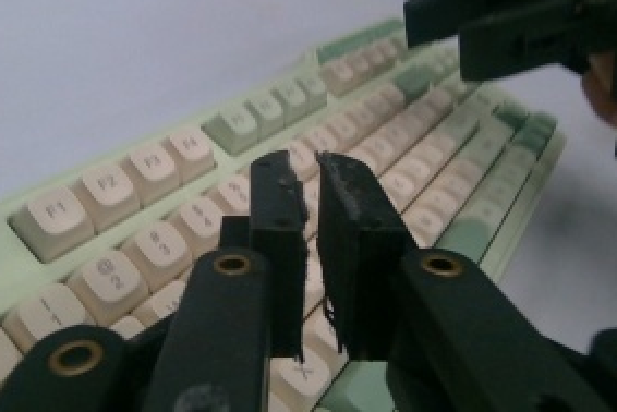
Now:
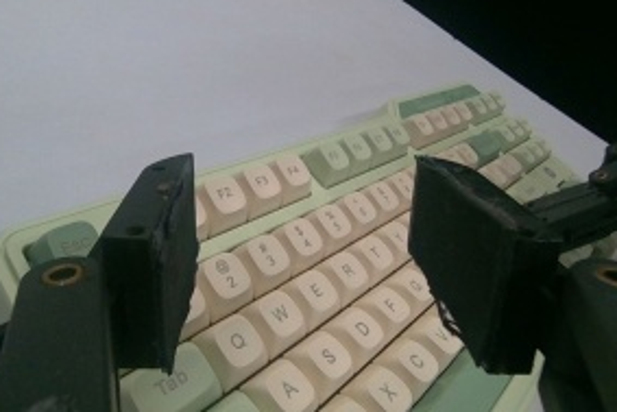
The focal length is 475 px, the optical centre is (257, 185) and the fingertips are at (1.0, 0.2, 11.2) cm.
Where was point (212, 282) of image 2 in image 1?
[92, 286]
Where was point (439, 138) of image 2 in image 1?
[362, 81]
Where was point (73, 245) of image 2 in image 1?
out of view
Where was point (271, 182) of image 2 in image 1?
[164, 161]
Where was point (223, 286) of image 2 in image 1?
[106, 289]
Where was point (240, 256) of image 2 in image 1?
[127, 251]
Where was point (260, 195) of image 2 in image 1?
[151, 178]
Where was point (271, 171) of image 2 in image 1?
[163, 148]
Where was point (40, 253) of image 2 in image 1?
out of view
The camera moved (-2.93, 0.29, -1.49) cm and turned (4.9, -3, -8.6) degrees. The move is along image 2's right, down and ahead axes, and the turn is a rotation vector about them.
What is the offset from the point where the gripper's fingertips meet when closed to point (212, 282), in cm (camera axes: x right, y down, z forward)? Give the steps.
Match in image 1: (92, 286)
Lens distortion: small
With the camera's turn undone = (92, 286) rotated by (-4.9, 3, 8.6) degrees = (100, 303)
Parallax in x = 100 − 212 = -112 px
Pixels from centre = 100 − 257 = -157 px
Depth = (focal length × move right − pixels from centre × move ahead) ÷ parallax = (475 × (-2.93) − (-157) × (-1.49)) ÷ (-112) = (-1391.75 − 233.93) ÷ (-112) = -1625.68 ÷ (-112) = 14.5 cm
Right of the camera = (x − centre x) × depth ÷ focal length = (212 − 257) × 14.5 ÷ 475 = -1.4 cm
Down from the camera = (y − centre y) × depth ÷ focal length = (282 − 185) × 14.5 ÷ 475 = 3.0 cm
From the fingertips = (right, down, depth) − fingertips = (-1.4, 3.0, 14.5) − (1.0, 0.2, 11.2) = (-2.4, 2.8, 3.3) cm
Between the fingers? no
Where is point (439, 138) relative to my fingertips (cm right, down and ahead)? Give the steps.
Match in image 1: (362, 81)
Lens distortion: small
With the camera's turn undone = (362, 81) rotated by (-4.9, 3, 8.6) degrees = (398, 140)
Parallax in x = 398 − 439 = -41 px
Pixels from centre = 398 − 257 = 141 px
Depth = (focal length × move right − pixels from centre × move ahead) ÷ parallax = (475 × (-2.93) − 141 × (-1.49)) ÷ (-41) = (-1391.75 − (-210.09)) ÷ (-41) = -1181.66 ÷ (-41) = 28.8 cm
Right of the camera = (x − centre x) × depth ÷ focal length = (439 − 257) × 28.8 ÷ 475 = 11.0 cm
Down from the camera = (y − centre y) × depth ÷ focal length = (138 − 185) × 28.8 ÷ 475 = -2.8 cm
From the fingertips = (right, down, depth) − fingertips = (11.0, -2.8, 28.8) − (1.0, 0.2, 11.2) = (10.0, -3.0, 17.6) cm
Between the fingers? no
